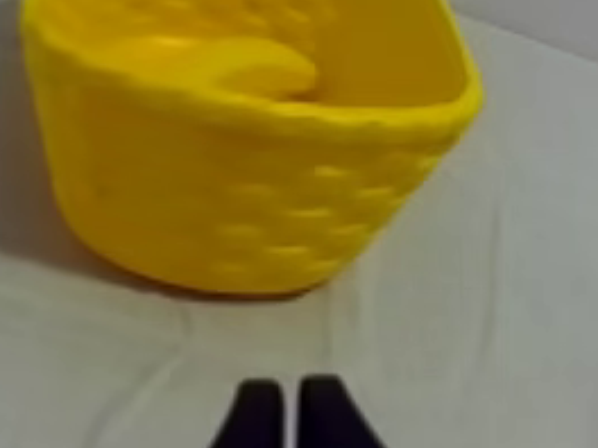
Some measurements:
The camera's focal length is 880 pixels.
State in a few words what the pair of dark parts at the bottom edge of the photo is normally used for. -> Gripping and picking up objects
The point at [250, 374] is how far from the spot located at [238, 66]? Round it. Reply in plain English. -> The straight-line distance between the spot located at [238, 66] and the point at [250, 374] is 22 centimetres.
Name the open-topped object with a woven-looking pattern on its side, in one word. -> Basket
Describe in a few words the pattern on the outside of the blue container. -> The container is yellow, with a raised woven pattern.
